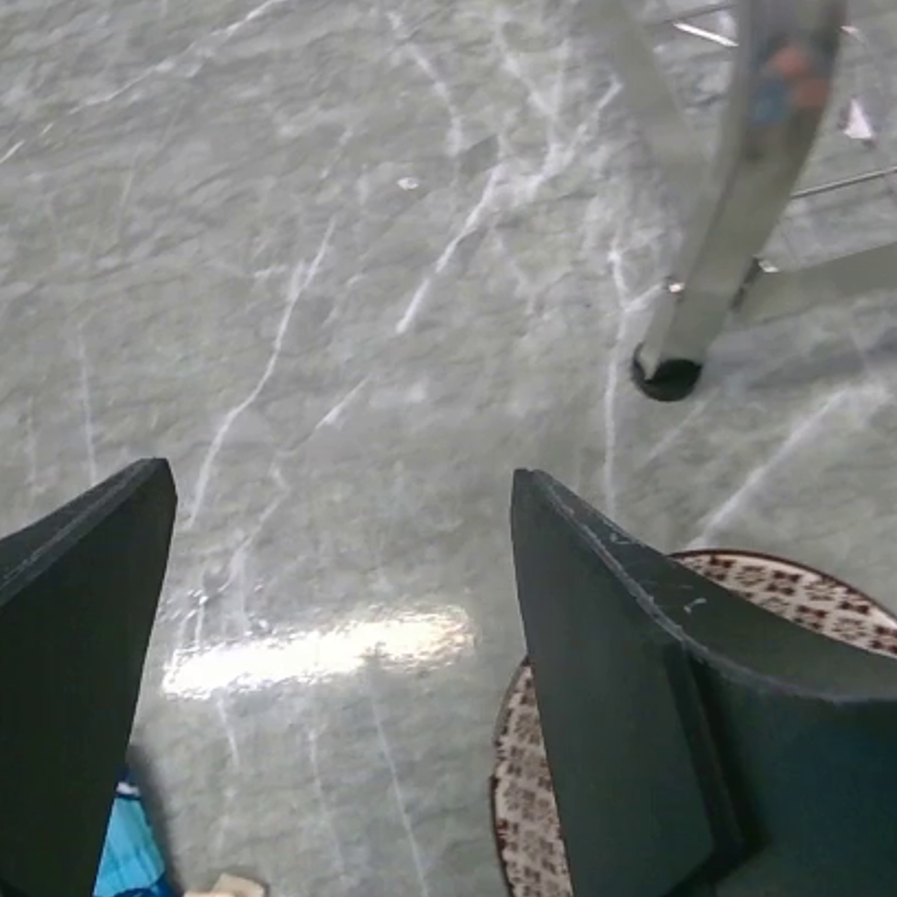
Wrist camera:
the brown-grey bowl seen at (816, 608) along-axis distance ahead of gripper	0.6 inches
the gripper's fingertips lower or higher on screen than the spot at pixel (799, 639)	higher
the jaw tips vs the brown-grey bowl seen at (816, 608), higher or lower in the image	higher
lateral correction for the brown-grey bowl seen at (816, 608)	right
